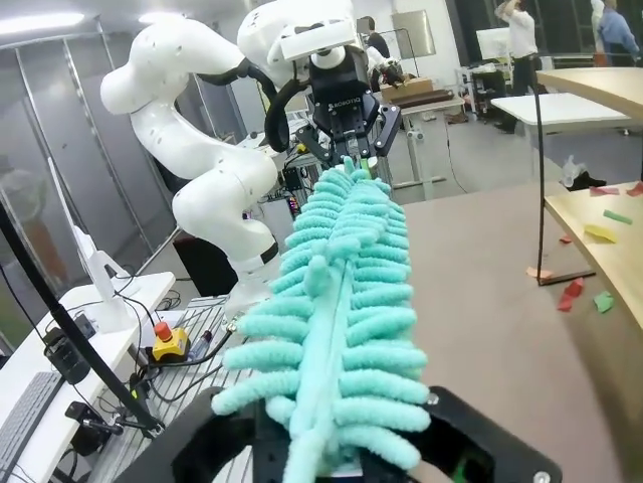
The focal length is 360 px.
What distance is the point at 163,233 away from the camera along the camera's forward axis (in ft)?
13.14

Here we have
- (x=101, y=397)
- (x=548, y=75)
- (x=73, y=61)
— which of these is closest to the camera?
(x=548, y=75)

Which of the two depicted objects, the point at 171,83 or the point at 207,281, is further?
the point at 207,281

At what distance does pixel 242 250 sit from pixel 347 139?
410 mm

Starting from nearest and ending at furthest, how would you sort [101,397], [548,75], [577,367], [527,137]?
[548,75] → [577,367] → [101,397] → [527,137]

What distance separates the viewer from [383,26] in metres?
5.40

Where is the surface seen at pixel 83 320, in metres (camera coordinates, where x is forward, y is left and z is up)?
(0.866, 0.679, -0.196)

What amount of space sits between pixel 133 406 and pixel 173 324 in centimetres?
53.0

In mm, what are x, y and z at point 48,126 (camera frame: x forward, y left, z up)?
(2461, 2463, 1132)

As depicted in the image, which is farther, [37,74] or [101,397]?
[37,74]

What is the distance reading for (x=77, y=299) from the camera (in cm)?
106.7

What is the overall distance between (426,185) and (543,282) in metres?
1.79

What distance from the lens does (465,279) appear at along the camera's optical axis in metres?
0.61

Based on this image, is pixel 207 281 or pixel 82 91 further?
pixel 82 91

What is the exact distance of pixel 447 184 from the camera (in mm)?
3051

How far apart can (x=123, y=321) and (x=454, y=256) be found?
0.82 m

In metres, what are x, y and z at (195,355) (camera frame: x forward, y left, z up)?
(0.835, 0.312, -0.257)

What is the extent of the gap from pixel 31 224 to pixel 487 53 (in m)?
5.79

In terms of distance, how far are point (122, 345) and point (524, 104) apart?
200.6 cm

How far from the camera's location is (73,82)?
106.45 inches

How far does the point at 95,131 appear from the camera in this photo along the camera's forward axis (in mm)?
3011

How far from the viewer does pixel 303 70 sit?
42.3 centimetres

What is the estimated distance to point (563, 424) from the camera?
32.4cm
